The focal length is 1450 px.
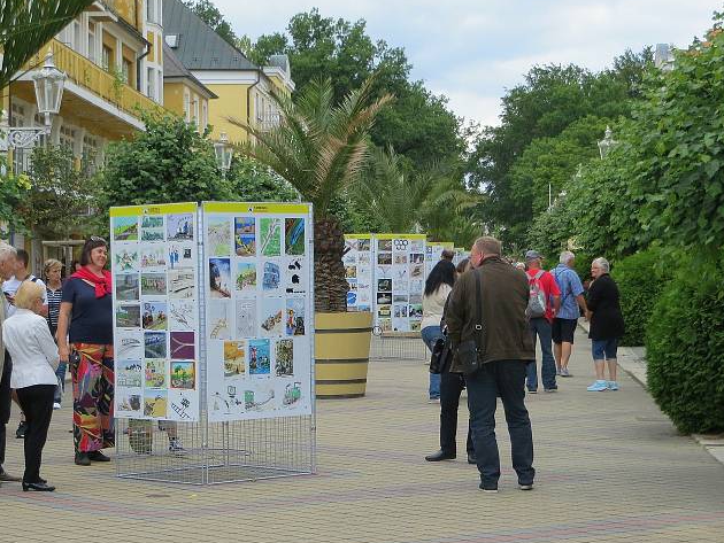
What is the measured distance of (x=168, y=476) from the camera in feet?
38.0

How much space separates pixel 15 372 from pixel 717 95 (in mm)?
5433

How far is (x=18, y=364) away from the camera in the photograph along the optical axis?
10.6m

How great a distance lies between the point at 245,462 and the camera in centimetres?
1258

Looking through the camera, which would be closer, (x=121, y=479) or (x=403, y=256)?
(x=121, y=479)

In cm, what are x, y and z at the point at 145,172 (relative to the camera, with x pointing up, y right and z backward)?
(173, -380, -2534)

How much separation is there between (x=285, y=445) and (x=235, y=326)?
2251mm

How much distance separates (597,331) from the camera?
19411mm

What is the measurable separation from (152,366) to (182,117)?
16.6 metres

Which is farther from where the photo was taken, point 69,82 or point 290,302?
point 69,82

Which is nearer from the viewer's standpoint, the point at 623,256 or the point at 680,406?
the point at 680,406

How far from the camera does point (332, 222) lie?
22090mm

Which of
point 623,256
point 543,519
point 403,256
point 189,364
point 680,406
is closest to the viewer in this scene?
point 543,519

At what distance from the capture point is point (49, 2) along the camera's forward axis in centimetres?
567

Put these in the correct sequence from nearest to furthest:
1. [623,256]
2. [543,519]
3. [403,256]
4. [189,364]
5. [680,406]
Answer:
1. [543,519]
2. [189,364]
3. [680,406]
4. [403,256]
5. [623,256]

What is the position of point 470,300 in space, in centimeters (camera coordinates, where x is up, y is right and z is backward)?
(-22, 82, -1087)

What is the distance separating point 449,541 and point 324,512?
1.36 metres

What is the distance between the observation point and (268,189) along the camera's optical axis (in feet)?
121

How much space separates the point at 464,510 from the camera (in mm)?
9748

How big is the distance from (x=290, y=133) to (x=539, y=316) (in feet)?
21.8

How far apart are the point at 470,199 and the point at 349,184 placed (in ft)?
118

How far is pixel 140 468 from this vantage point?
12012 mm

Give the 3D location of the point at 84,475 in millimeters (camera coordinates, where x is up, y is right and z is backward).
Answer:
(-1647, -2235, -11602)
